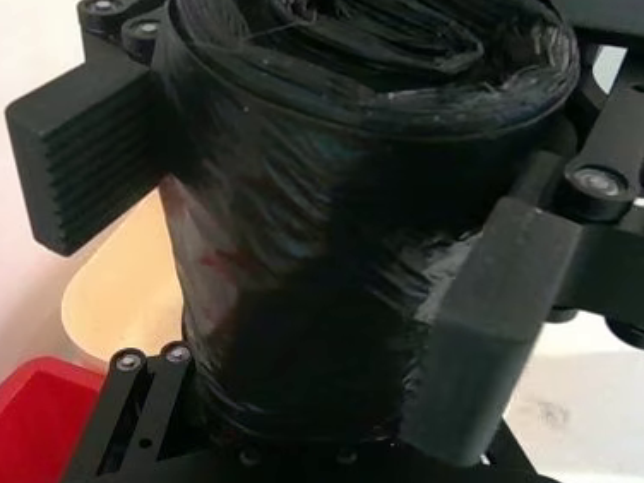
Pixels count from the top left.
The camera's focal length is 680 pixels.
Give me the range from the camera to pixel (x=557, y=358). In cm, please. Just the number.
44
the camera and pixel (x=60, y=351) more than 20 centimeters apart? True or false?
true
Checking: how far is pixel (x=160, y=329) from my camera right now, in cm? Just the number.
45
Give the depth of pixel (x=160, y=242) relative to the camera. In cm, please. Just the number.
47
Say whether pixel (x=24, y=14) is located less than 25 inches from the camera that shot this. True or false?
true
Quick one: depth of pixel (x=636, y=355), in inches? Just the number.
18
